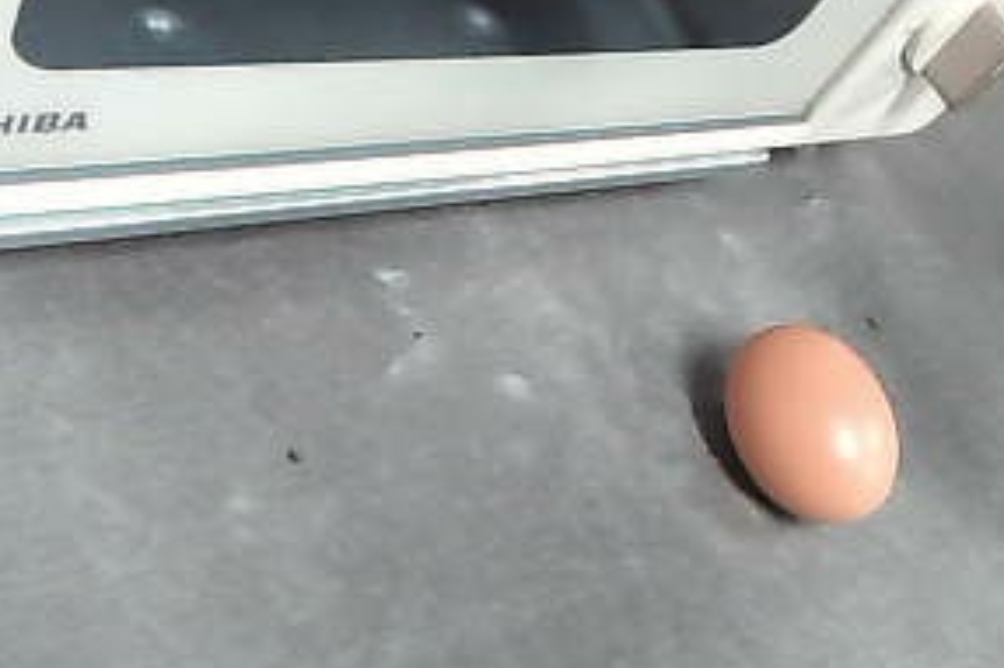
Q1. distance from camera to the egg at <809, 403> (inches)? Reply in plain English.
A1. The egg at <809, 403> is at a depth of 17.1 inches.

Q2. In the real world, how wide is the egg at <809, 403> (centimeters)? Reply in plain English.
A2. A grasp on the egg at <809, 403> requires a jaw opening of about 4.8 centimeters.

